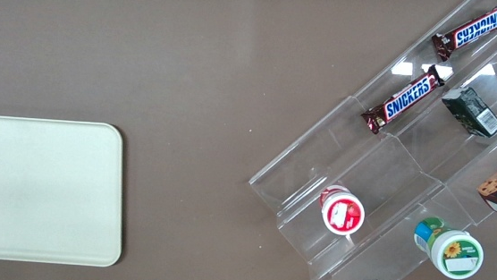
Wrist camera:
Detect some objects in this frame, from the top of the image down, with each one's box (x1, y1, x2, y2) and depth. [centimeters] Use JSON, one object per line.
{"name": "chocolate candy bar", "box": [362, 65, 444, 134], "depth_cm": 52.8}
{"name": "white and red cup", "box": [320, 185, 365, 235], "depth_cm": 41.1}
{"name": "white cup with green label", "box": [414, 216, 484, 279], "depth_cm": 37.7}

